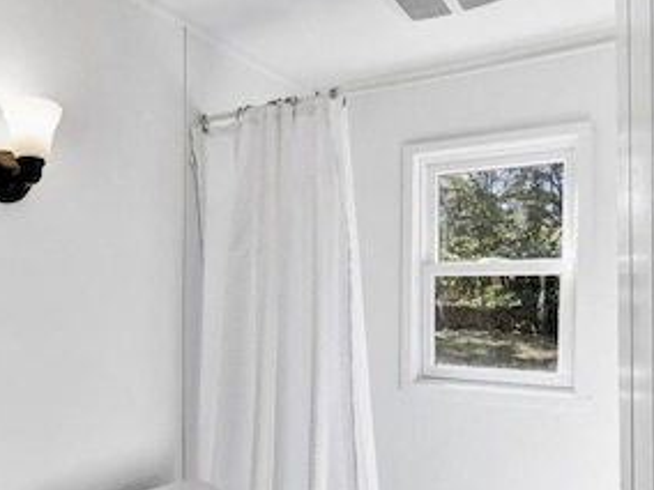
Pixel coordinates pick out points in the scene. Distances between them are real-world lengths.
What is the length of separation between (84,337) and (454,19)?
166 centimetres

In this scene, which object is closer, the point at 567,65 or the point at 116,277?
the point at 116,277

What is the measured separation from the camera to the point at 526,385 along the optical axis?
102 inches

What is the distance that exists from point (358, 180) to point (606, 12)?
1169 mm

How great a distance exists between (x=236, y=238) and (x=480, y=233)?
1.27 meters

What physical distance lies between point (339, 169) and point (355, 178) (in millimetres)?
1094

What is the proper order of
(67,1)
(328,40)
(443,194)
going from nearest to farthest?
(67,1)
(328,40)
(443,194)

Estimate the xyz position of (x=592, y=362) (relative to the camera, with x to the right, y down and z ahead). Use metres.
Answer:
(1.01, 0.46, 2.43)

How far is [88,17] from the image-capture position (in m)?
1.73

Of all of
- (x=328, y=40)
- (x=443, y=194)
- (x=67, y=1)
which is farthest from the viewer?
(x=443, y=194)

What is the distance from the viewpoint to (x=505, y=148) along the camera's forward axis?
267cm

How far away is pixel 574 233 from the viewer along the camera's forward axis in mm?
2560

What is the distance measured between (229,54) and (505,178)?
1289mm

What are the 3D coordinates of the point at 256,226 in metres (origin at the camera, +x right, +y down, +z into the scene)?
(-0.23, -0.05, 1.95)

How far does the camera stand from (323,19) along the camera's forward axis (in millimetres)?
2194

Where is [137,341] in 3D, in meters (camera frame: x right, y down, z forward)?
(-0.60, 0.31, 1.83)

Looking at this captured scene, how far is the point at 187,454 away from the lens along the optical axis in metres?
1.98

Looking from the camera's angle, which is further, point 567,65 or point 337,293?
point 567,65

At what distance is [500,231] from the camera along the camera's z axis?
2751 mm

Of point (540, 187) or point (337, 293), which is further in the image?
point (540, 187)

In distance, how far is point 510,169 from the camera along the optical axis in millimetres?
2734

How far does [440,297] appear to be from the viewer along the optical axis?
2.85m

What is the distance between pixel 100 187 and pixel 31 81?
34 centimetres
